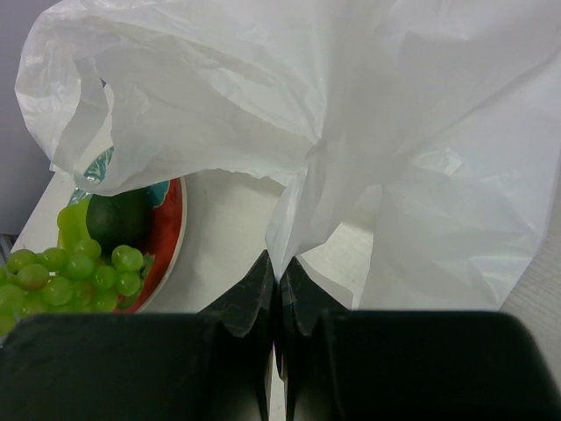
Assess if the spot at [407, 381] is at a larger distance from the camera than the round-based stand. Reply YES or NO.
Round-based stand not visible

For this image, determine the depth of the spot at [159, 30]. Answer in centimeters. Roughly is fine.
20

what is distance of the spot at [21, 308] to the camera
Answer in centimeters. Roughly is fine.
22

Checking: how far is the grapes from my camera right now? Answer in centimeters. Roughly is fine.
25

